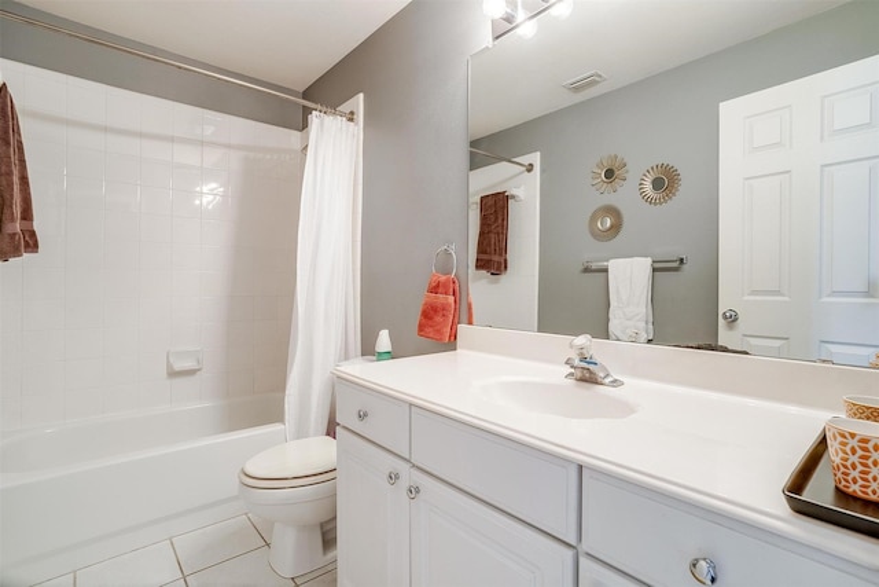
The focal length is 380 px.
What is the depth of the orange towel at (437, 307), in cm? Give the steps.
Edges: (446, 274), (434, 341)
Physical size ≈ 26.8 cm
Size in the image = √((446 − 434)² + (341 − 274)²) = 68 px
Depth = focal length × physical size / size in the image = 380 × 26.8 / 68 = 149.8 cm
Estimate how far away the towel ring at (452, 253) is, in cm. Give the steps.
Edges: (451, 243), (451, 274)
Physical size ≈ 13.0 cm
Size in the image = 274 − 243 = 31 px
Depth = focal length × physical size / size in the image = 380 × 13.0 / 31 = 159.4 cm
